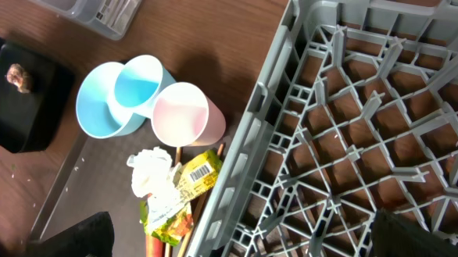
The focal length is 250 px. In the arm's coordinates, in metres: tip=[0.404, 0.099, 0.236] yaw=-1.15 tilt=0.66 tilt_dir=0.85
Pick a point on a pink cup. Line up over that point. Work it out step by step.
Pink cup: pixel (187, 122)
Going straight down, the gripper lands at: (302, 196)
Gap right in the picture ≈ -0.141 m
Gap up in the picture ≈ 0.095 m
Picture right, in the arm's axes = (cos(yaw), sin(yaw)) = (cos(-1.15), sin(-1.15)) = (0.408, -0.913)
Picture up, in the arm's axes = (-sin(yaw), cos(yaw)) = (0.913, 0.408)
Move = gap right × picture right + gap up × picture up = -0.141 × (0.408, -0.913) + 0.095 × (0.913, 0.408) = (0.029, 0.167) m
Target = tip + move = (0.404, 0.099) + (0.029, 0.167) = (0.433, 0.266) m
Distance to move = √(0.029² + 0.167²) = 0.169 m
Lined up already (within 0.02 m)? 0.169 ≥ 0.02, so no
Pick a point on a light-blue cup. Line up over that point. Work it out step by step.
Light-blue cup: pixel (144, 77)
Going straight down, the gripper lands at: (302, 196)
Gap right in the picture ≈ -0.202 m
Gap up in the picture ≈ 0.158 m
Picture right, in the arm's axes = (cos(yaw), sin(yaw)) = (cos(-1.15), sin(-1.15)) = (0.408, -0.913)
Picture up, in the arm's axes = (-sin(yaw), cos(yaw)) = (0.913, 0.408)
Move = gap right × picture right + gap up × picture up = -0.202 × (0.408, -0.913) + 0.158 × (0.913, 0.408) = (0.062, 0.249) m
Target = tip + move = (0.404, 0.099) + (0.062, 0.249) = (0.466, 0.348) m
Distance to move = √(0.062² + 0.249²) = 0.257 m
Lined up already (within 0.02 m)? 0.257 ≥ 0.02, so no
